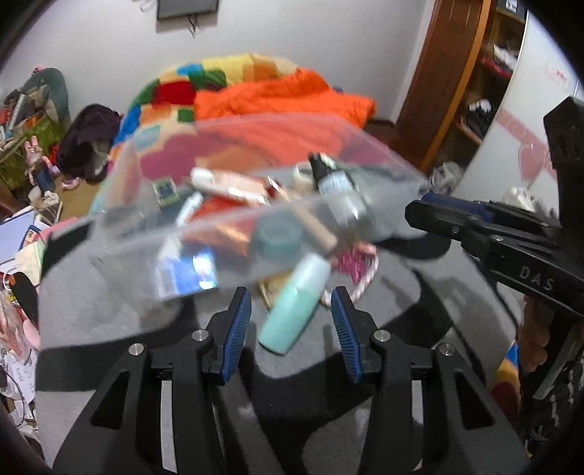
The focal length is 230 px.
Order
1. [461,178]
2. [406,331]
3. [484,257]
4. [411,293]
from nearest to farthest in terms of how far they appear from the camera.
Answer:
[484,257]
[406,331]
[411,293]
[461,178]

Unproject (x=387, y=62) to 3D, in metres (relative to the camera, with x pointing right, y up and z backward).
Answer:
(0.908, 1.662, -1.529)

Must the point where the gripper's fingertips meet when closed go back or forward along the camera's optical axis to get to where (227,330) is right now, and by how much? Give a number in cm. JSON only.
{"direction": "back", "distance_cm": 4.7}

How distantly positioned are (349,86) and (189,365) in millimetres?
2218

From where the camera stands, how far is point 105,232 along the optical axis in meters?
0.096

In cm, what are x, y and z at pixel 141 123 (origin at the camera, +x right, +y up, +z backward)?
(-46.1, 34.3, -50.4)

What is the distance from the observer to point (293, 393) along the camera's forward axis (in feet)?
0.379

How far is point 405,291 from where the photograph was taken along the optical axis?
17.9cm

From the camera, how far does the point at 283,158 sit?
10.95 inches

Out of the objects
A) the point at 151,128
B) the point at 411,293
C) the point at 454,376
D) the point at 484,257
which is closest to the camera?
the point at 454,376

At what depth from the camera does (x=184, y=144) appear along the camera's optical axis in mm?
206

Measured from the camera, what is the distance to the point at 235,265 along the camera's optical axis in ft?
0.469

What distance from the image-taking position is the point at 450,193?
3.980 ft

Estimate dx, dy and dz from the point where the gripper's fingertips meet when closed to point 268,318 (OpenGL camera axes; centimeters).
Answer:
(-1.5, -1.8, -0.6)

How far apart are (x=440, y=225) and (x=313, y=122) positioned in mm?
205

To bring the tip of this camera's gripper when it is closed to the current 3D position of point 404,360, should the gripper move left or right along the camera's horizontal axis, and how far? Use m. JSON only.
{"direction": "right", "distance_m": 0.038}

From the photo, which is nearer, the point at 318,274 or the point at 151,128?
the point at 318,274

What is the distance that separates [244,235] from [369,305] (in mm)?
113

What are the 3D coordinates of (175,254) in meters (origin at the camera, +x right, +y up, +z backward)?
(-0.063, -0.010, -0.109)

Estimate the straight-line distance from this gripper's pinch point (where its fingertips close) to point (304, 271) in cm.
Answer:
2.5

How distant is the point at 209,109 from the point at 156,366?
608 millimetres

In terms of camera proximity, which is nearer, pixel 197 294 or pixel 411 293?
pixel 197 294

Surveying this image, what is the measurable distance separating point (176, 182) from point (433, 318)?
302mm

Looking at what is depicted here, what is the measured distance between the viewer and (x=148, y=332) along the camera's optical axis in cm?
12.6

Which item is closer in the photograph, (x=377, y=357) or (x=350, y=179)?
(x=377, y=357)

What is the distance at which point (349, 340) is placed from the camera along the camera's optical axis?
3.12 inches

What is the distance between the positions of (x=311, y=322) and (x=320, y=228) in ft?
0.223
